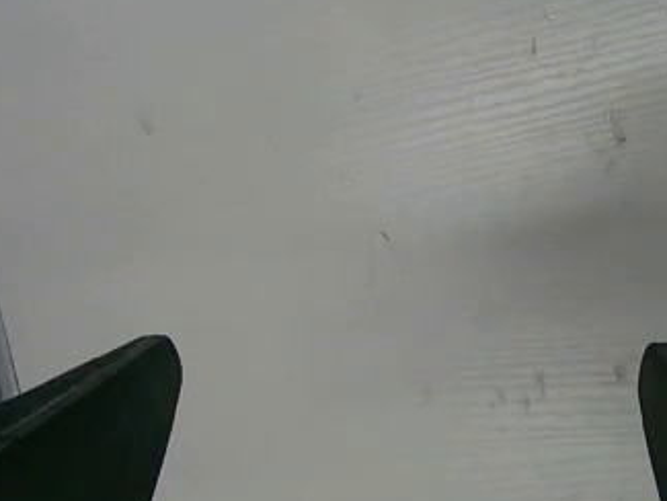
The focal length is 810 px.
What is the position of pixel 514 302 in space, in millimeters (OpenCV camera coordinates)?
(67, 19, 293)

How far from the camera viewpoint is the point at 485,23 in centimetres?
28.0

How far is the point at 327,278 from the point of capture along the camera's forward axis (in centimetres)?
32.2

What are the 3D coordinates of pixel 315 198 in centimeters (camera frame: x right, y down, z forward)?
(-0.6, -2.0, 31.8)

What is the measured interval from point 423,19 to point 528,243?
0.089m

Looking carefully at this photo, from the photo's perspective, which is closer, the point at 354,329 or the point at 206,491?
the point at 354,329

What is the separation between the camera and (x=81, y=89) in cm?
35.2

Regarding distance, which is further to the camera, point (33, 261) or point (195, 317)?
point (33, 261)

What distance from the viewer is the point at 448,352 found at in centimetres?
30.7

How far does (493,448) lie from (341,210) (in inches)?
4.32

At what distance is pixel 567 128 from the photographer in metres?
0.275

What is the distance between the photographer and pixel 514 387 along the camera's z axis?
299 mm

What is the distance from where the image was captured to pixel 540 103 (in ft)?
0.910

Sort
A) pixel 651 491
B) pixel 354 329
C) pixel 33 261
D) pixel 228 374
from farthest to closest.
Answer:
pixel 33 261
pixel 228 374
pixel 354 329
pixel 651 491

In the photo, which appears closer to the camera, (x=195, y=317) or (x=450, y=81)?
(x=450, y=81)

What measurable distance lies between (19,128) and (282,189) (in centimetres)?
12.8

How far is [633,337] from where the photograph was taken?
27.8cm

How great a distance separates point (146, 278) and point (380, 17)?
5.88 inches

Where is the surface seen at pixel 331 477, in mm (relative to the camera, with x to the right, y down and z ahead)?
(0, 95, 337)

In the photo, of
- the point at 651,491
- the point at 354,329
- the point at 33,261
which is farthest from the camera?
the point at 33,261

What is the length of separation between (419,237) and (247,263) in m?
0.075

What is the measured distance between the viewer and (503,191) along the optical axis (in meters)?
0.288

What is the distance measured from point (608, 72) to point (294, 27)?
0.390 ft
